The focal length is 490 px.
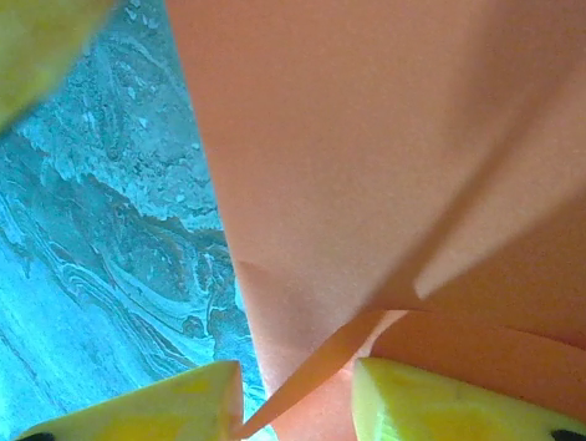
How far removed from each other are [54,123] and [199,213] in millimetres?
60

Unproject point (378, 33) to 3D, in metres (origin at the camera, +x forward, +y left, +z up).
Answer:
(0.067, -0.012, 0.027)

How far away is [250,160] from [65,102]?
6.7cm

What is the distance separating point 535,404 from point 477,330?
1.3 cm

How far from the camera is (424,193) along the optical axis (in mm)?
72

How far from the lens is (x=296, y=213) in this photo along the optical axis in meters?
0.09

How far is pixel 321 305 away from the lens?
9.5 centimetres

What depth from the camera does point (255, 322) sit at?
0.360ft

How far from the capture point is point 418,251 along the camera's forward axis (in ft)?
0.25

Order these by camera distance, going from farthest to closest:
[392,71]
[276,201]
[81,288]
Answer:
[81,288] > [276,201] > [392,71]

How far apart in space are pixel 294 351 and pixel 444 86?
0.07 m

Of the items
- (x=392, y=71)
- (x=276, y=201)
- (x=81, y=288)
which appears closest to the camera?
(x=392, y=71)

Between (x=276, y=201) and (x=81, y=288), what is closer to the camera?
(x=276, y=201)

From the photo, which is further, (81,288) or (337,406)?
(81,288)

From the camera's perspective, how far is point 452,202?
7.0 centimetres

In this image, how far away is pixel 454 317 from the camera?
0.08 m

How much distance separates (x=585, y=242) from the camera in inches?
2.38

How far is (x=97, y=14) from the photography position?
0.08 meters

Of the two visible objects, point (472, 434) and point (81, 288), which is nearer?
point (472, 434)

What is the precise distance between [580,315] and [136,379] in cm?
13.8

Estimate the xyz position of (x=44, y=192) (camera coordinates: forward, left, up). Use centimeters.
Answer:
(15.6, 8.0, 0.9)

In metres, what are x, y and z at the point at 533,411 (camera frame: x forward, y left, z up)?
(0.069, -0.034, -0.027)
